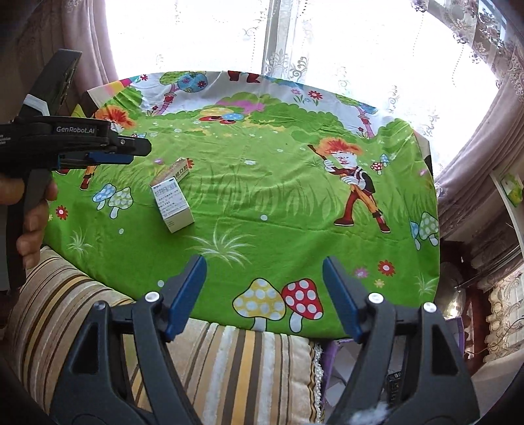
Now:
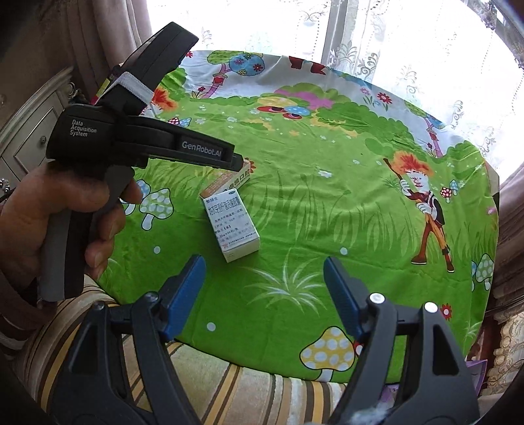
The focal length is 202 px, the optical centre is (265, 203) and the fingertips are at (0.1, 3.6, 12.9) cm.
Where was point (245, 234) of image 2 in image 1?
[179, 206]
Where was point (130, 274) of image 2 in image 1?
[101, 253]
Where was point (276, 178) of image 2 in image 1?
[209, 169]
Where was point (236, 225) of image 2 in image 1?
[173, 201]
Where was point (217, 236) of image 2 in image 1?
[160, 210]
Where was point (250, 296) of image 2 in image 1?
[188, 256]
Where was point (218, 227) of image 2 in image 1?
[161, 204]
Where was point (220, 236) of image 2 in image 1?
[162, 209]
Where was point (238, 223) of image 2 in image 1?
[174, 199]
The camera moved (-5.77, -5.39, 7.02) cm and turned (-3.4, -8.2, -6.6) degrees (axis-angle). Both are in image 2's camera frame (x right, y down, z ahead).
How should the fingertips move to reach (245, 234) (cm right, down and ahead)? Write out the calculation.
Same point in image 1: (179, 206)
Lens distortion: small
Without the rotation = (179, 206) rotated by (3.4, 8.2, 6.6) degrees = (212, 186)
Disparity in y = 186 - 234 = -48 px
Pixels from centre = 186 - 203 = -17 px
Depth = (focal length × move down - pixels from centre × move ahead) / disparity = (202 × (-5.39) - (-17) × 7.02) / (-48) = (-1088.78 - (-119.34)) / (-48) = -969.44 / (-48) = 20.2 cm
Right of the camera = (x - centre x) × depth / focal length = (245 - 265) × 20.2 / 202 = -2.0 cm
Down from the camera = (y - centre y) × depth / focal length = (234 - 203) × 20.2 / 202 = 3.1 cm
Offset = (right, down, depth) - fingertips = (-2.0, 3.1, 20.2) - (0.1, 3.6, 12.9) = (-2.1, -0.5, 7.3) cm
Between the fingers? no
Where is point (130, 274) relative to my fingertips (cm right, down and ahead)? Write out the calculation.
Same point in image 1: (101, 253)
Lens distortion: too large to triangulate
Depth by eye ≈ 19.9 cm
Right of the camera ≈ -16.9 cm
Down from the camera ≈ 9.0 cm
Offset = (right, down, depth) - fingertips = (-16.9, 9.0, 19.9) - (0.1, 3.6, 12.9) = (-17.0, 5.4, 7.0) cm
Between the fingers? no
